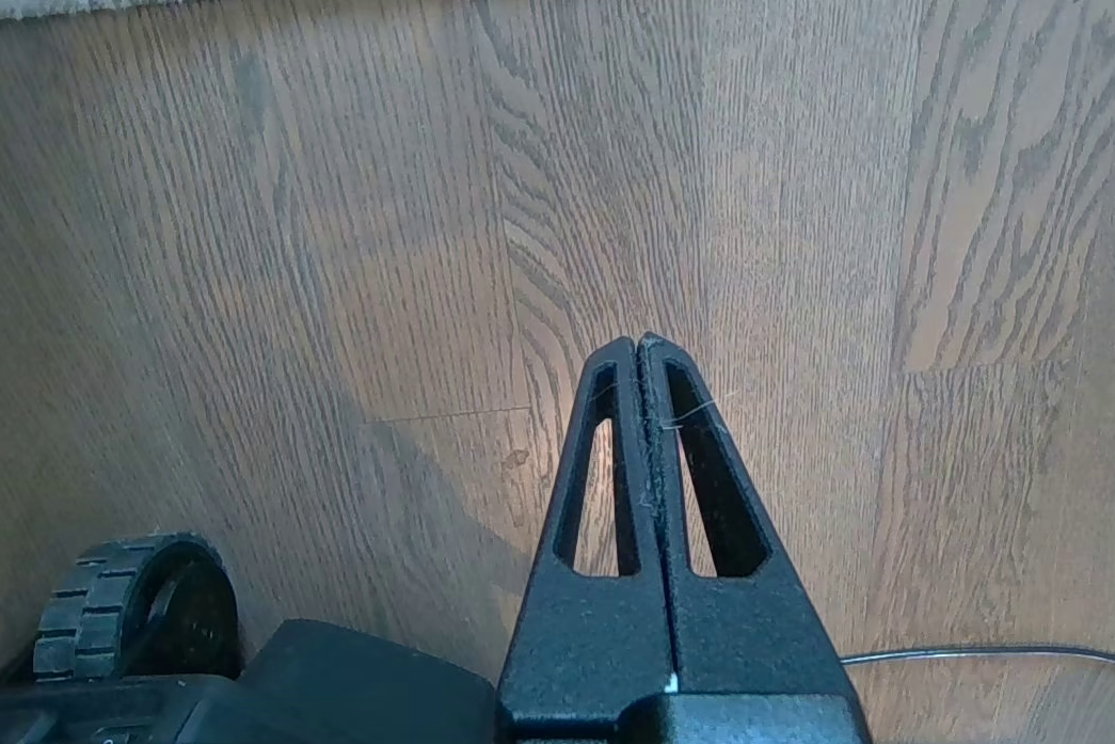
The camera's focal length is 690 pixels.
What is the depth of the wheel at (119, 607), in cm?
45.2
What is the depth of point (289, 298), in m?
0.451
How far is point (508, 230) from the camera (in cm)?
43.1
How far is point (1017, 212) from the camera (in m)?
0.425
